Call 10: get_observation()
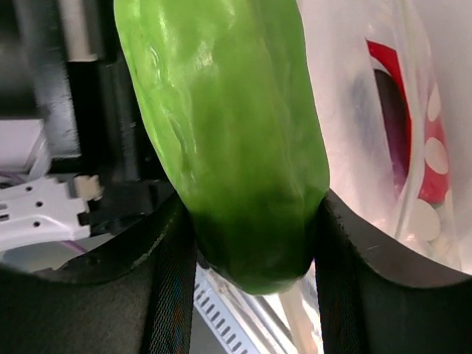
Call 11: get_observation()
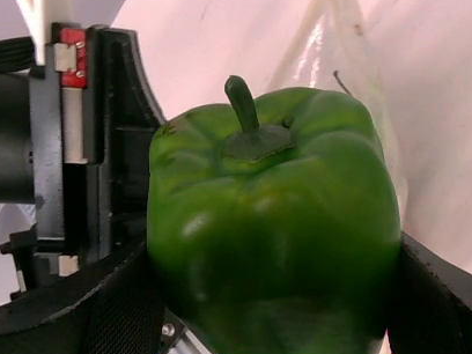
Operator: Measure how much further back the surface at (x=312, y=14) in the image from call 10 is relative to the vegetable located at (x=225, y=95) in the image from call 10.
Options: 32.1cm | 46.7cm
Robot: 32.1cm
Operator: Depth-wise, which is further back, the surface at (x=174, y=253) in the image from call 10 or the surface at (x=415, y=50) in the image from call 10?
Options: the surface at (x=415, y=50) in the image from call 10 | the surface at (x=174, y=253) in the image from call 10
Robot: the surface at (x=415, y=50) in the image from call 10
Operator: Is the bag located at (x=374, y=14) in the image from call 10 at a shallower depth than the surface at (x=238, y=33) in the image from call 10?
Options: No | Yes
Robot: No
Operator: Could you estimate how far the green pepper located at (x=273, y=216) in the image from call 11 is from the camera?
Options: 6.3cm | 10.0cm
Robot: 10.0cm
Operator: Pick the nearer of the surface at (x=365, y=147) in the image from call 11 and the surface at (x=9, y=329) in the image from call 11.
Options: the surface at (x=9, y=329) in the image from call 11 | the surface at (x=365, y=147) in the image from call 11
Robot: the surface at (x=9, y=329) in the image from call 11
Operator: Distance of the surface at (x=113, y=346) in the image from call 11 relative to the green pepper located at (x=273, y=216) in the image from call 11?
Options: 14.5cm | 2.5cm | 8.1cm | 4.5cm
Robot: 4.5cm
